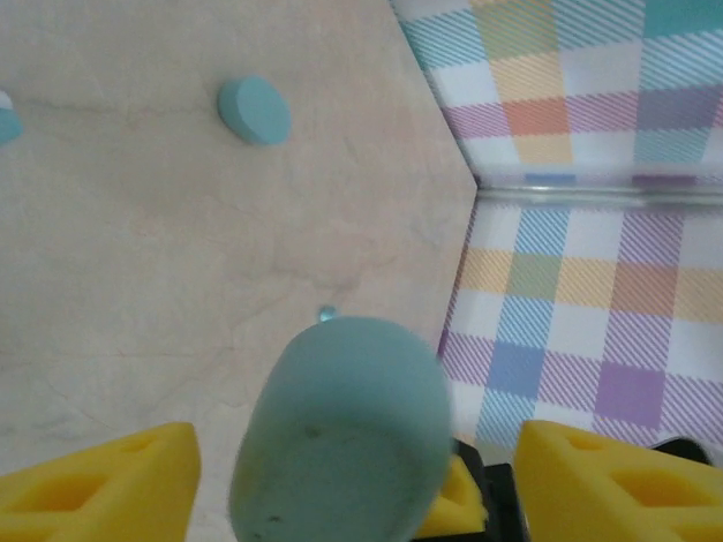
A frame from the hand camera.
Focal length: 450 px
1. As seen in the photo, which lies farther from the camera: point column 358, row 39 or point column 492, row 34? Answer in a sentence.
For point column 358, row 39 versus point column 492, row 34, the deeper object is point column 492, row 34.
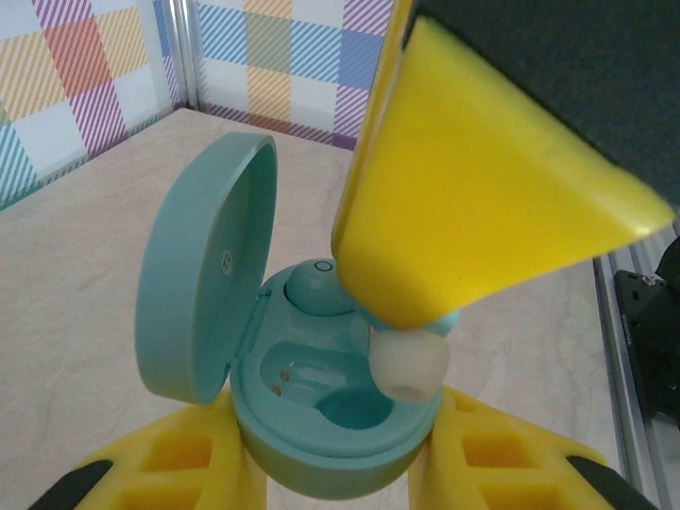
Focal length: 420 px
2. As seen in the photo, which lies farther from the camera: point column 644, row 436 or point column 363, row 482? Answer in a sentence.
For point column 644, row 436 versus point column 363, row 482, the deeper object is point column 644, row 436.
